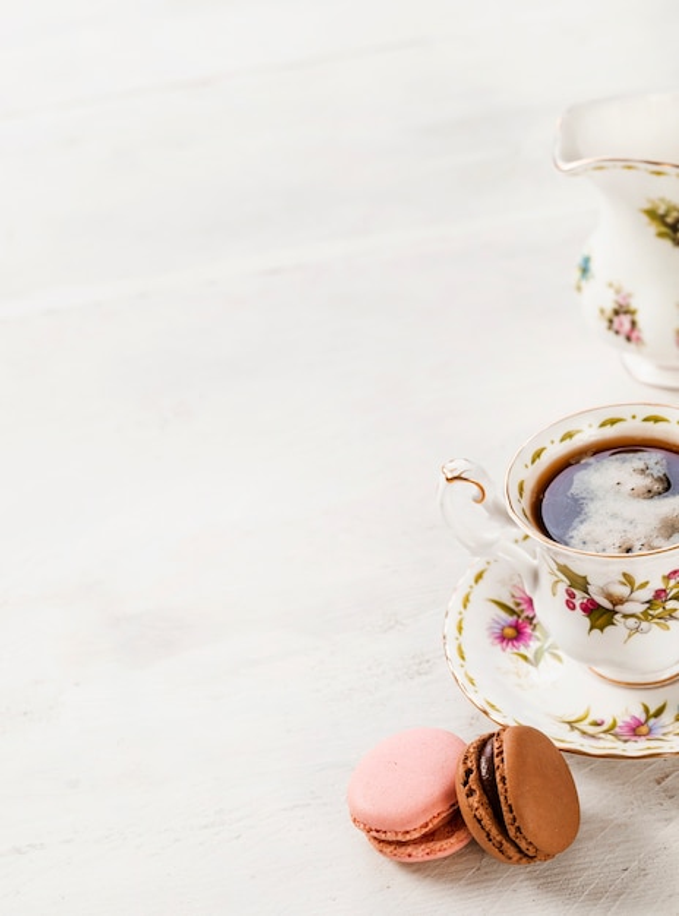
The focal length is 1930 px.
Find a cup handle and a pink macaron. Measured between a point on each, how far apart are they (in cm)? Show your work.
Cup handle: pixel (483, 524), depth ≈ 68.1 cm
Pink macaron: pixel (410, 795), depth ≈ 60.9 cm
Offset across the image ≈ 8.8 cm
Depth offset = 68.1 − 60.9 = 7.2 cm
Straight-line distance = √(offset across the image² + depth offset²) = √(8.8² + 7.2²) = 11.4 cm
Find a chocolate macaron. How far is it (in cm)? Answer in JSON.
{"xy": [518, 795], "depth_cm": 58.7}
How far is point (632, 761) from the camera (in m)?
0.64
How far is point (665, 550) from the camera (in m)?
0.61
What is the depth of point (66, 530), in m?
0.80
